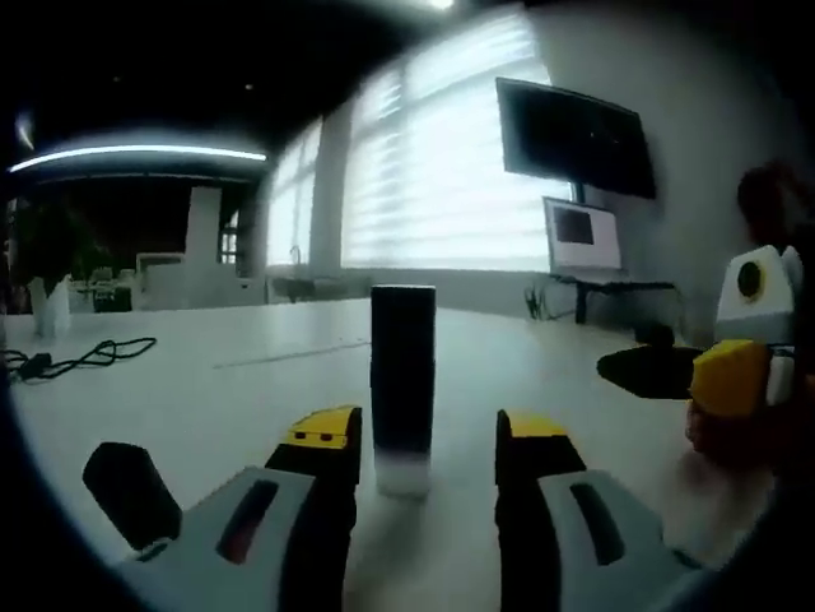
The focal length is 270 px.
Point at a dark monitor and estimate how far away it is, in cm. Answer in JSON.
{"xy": [573, 134], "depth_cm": 66.9}
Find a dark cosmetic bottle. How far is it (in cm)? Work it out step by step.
Position in the image: (403, 383)
Edge pixels: (371, 392), (433, 392)
Apparent size = 433 - 371 = 62 px
True size ≈ 2.9 cm
Distance = focal length · true size / apparent size = 270 · 2.9 / 62 = 12.6 cm
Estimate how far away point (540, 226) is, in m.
1.11
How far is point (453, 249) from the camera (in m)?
1.45
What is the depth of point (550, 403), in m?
0.24
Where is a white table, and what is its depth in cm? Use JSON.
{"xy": [229, 383], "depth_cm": 25.1}
